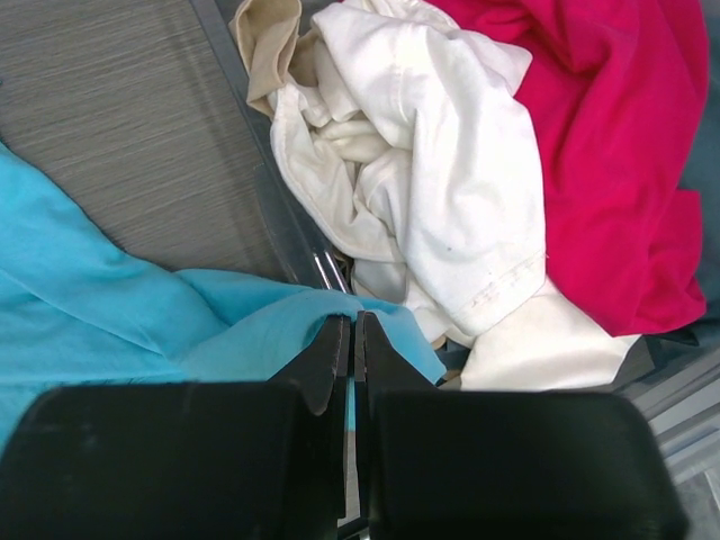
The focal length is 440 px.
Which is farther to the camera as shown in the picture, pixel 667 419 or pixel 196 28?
pixel 667 419

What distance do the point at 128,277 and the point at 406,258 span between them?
7.92 inches

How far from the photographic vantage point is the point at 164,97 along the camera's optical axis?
1.105 feet

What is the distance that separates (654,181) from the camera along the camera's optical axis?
27.5cm

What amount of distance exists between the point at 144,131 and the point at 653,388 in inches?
18.38

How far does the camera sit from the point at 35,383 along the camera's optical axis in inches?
12.01

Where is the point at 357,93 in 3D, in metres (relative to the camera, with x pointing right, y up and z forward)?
(-0.003, 0.102, 0.255)

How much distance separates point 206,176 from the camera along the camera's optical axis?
0.34m

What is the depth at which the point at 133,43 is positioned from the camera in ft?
1.10

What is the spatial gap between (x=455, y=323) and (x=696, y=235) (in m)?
0.17

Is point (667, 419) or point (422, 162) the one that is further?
point (667, 419)

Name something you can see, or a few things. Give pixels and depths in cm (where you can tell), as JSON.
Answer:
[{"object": "turquoise cloth", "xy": [136, 309], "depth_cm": 30.3}, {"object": "clear bin", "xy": [266, 155]}, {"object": "cream t-shirt", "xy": [439, 181], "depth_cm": 24.9}]

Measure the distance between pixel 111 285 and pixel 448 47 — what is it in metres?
0.27

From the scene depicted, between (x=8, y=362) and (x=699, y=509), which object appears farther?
(x=699, y=509)

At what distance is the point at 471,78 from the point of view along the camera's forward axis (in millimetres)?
236

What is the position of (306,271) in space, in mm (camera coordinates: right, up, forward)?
(-44, -2, 349)

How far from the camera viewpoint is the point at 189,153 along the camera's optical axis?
1.110 ft

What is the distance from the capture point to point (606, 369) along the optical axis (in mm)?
321
